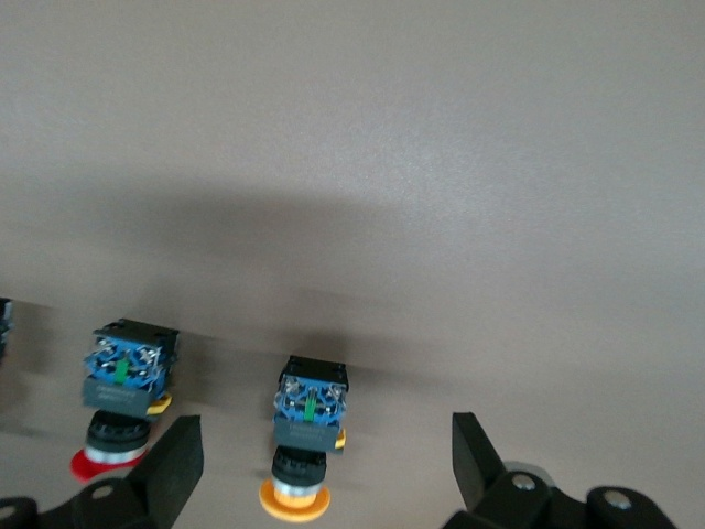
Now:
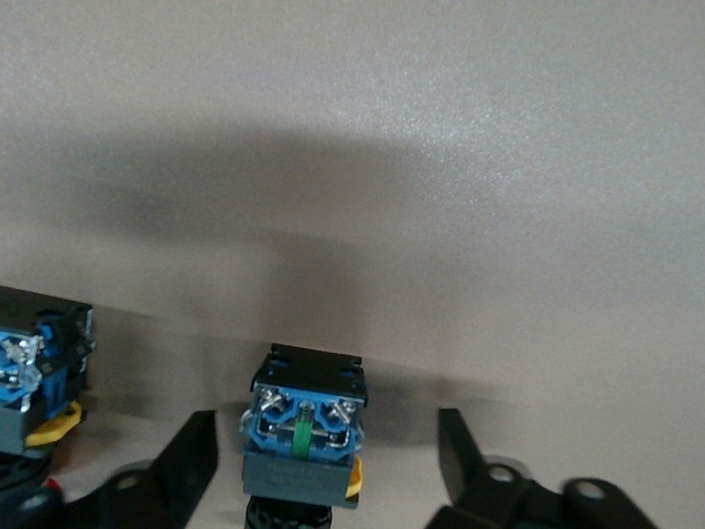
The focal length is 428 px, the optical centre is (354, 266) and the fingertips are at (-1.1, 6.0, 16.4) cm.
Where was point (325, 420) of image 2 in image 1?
[324, 398]
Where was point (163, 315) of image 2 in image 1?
[223, 337]
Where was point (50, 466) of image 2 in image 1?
[149, 433]
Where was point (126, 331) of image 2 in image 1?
[198, 347]
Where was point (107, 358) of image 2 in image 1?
[185, 365]
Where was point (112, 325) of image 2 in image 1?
[190, 344]
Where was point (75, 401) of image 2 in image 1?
[167, 391]
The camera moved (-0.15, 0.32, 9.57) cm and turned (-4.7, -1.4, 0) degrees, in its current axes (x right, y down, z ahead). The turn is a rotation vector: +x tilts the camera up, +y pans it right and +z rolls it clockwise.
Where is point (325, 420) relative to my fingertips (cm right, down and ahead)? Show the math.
Match in image 1: (324, 398)
Lens distortion: small
Corrected for the turn = (324, 398) rotated by (4.7, 1.4, 0) degrees = (335, 360)
Disparity in y = 360 − 420 = -60 px
Pixels from centre = 360 − 266 = 94 px
Depth = (focal length × move down − pixels from centre × move ahead) / disparity = (428 × 0.32 − 94 × 9.57) / (-60) = (136.96 − 899.58) / (-60) = -762.62 / (-60) = 12.7 cm
Right of the camera = (x − centre x) × depth / focal length = (325 − 354) × 12.7 / 428 = -0.9 cm
Down from the camera = (y − centre y) × depth / focal length = (420 − 266) × 12.7 / 428 = 4.6 cm
Offset = (right, down, depth) − fingertips = (-0.9, 4.6, 12.7) − (-1.1, 6.0, 16.4) = (0.2, -1.4, -3.7) cm
If I closed now, would that point be between the fingertips? maybe
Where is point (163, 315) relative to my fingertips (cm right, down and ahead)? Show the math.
Match in image 1: (223, 337)
Lens distortion: small
Corrected for the turn = (223, 337) rotated by (4.7, 1.4, 0) degrees = (236, 301)
Disparity in x = 236 − 163 = 73 px
Pixels from centre = 236 − 354 = -118 px
Depth = (focal length × move right − pixels from centre × move ahead) / disparity = (428 × (-0.15) − (-118) × 9.57) / 73 = (-64.2 − (-1129.26)) / 73 = 1065.06 / 73 = 14.6 cm
Right of the camera = (x − centre x) × depth / focal length = (163 − 354) × 14.6 / 428 = -6.5 cm
Down from the camera = (y − centre y) × depth / focal length = (315 − 266) × 14.6 / 428 = 1.7 cm
Offset = (right, down, depth) − fingertips = (-6.5, 1.7, 14.6) − (-1.1, 6.0, 16.4) = (-5.4, -4.3, -1.8) cm
If I closed now, would that point be between the fingertips? no
